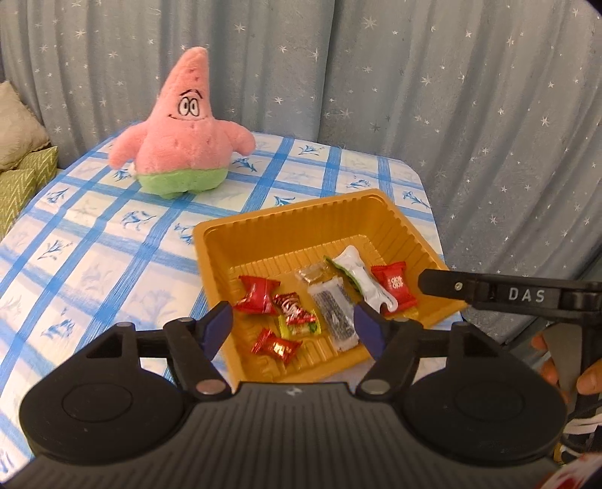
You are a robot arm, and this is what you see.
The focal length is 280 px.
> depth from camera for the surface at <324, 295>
12.7 in
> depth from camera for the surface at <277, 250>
14.9 in
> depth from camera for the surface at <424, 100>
22.6 in
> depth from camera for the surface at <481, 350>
2.8 in
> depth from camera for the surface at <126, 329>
3.2 in
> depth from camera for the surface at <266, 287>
12.2 in
